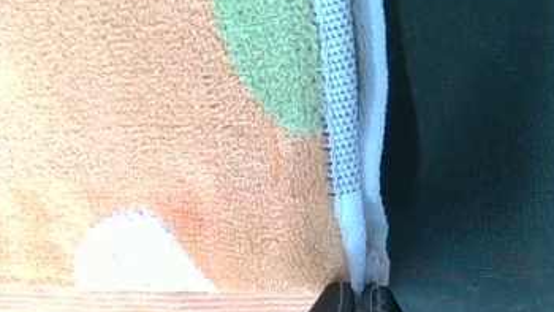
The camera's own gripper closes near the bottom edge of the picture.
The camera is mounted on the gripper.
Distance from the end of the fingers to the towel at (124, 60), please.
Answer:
roughly 75 mm
